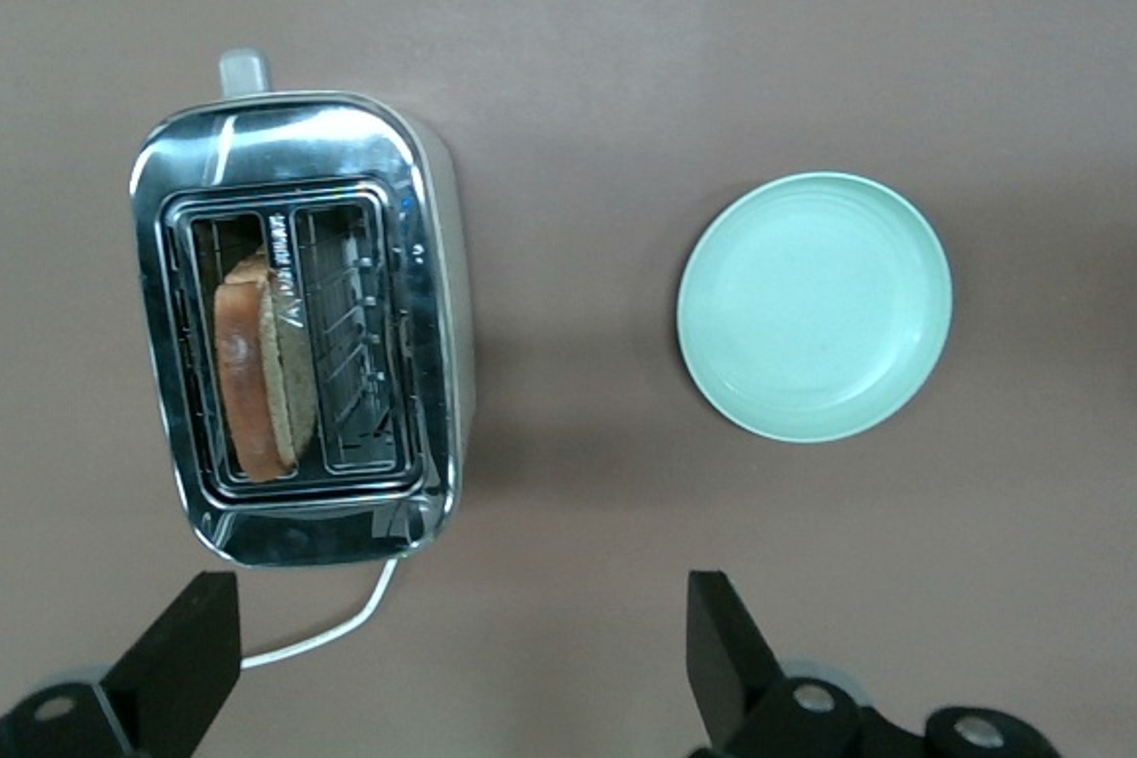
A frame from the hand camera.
(1) If the toaster is the target, which direction of camera turn would correct the aim, right or left?
Solution: left
(2) To move the toaster farther from the middle of the picture, which way would it have to go, left or right?
Solution: left
